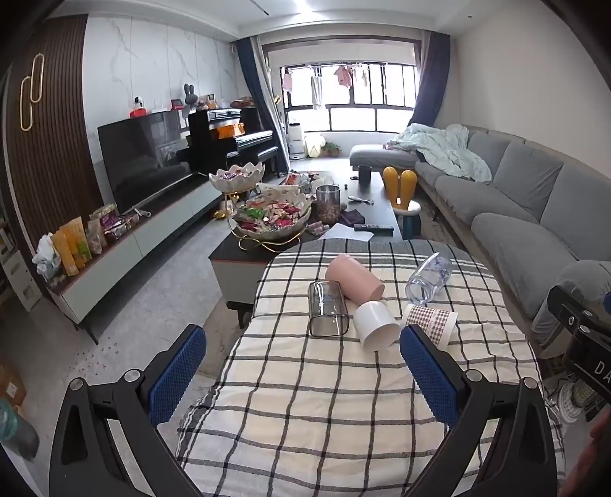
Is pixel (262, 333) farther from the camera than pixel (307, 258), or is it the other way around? pixel (307, 258)
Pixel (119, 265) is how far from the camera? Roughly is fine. 112 centimeters
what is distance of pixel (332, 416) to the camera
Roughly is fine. 27 centimeters
